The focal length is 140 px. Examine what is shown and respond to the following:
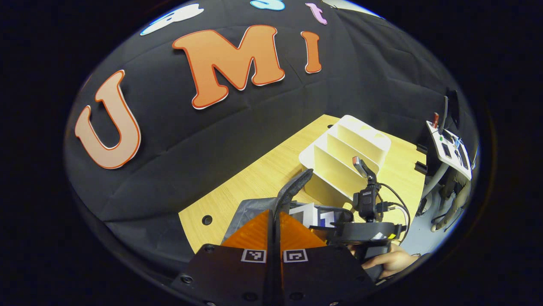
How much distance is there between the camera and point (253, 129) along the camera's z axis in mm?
571

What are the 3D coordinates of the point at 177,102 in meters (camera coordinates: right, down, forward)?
(-0.270, -0.168, 0.302)

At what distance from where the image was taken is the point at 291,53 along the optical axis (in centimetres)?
43.7

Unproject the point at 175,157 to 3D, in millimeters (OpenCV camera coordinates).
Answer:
(-334, 16, 392)

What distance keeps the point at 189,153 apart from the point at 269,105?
38.2 cm

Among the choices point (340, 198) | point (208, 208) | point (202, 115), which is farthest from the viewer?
point (208, 208)

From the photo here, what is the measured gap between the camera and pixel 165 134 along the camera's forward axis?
0.326 metres

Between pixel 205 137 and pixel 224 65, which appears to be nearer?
pixel 224 65

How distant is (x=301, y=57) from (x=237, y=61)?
1.086ft

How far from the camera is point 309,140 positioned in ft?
2.419

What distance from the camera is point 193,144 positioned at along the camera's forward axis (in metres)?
0.419

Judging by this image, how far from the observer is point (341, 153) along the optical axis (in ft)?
1.501

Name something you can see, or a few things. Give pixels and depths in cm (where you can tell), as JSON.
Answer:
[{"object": "wooden desk", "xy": [254, 179], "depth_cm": 61.6}, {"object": "cream shelf", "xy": [344, 158]}, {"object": "bag", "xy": [292, 190], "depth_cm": 15.5}]

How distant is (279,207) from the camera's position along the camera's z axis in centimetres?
13.5

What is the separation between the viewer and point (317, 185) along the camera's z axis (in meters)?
0.379

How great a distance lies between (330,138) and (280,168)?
0.282m

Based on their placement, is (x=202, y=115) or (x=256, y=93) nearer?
(x=202, y=115)

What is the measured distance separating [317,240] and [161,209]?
688 mm
